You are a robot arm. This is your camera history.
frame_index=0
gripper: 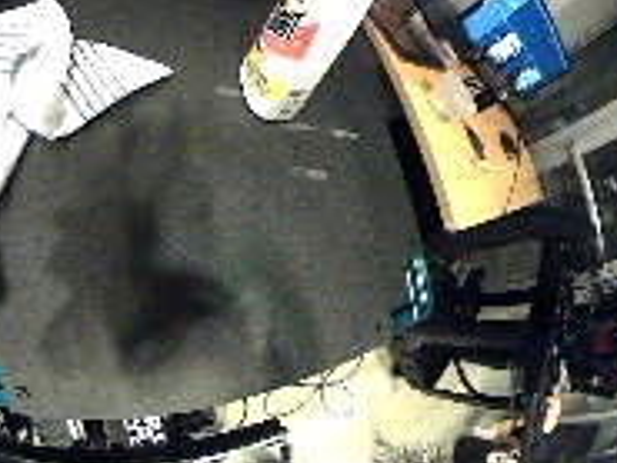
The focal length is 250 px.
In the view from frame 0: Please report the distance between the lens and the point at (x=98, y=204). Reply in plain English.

Roughly 16.7 centimetres from the viewpoint.

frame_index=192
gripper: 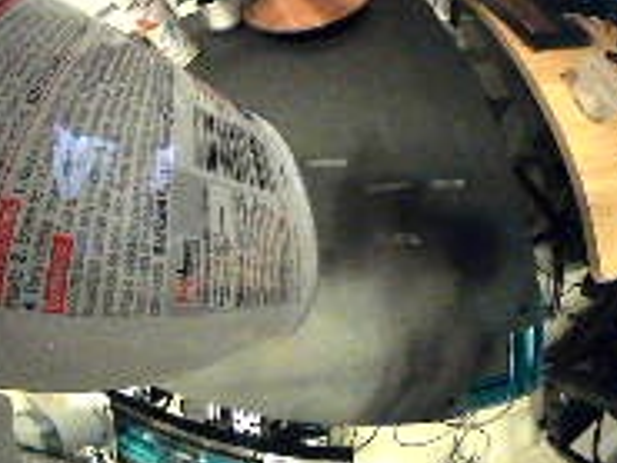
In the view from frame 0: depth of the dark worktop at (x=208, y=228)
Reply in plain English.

It's about 21.5 centimetres away.

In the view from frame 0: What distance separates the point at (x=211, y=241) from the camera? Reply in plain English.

Roughly 21.4 centimetres from the viewpoint.

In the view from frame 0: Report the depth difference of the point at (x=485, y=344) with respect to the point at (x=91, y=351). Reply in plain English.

Estimated 57.9 centimetres.

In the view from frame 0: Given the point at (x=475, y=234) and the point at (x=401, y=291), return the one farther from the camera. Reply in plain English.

It would be the point at (x=475, y=234).

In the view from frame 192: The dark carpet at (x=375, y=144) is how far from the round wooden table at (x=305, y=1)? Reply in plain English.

34.9 centimetres or so.

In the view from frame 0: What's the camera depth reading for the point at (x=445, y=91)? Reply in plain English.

47.4 centimetres, roughly.

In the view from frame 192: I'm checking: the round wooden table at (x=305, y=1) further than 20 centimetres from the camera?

yes

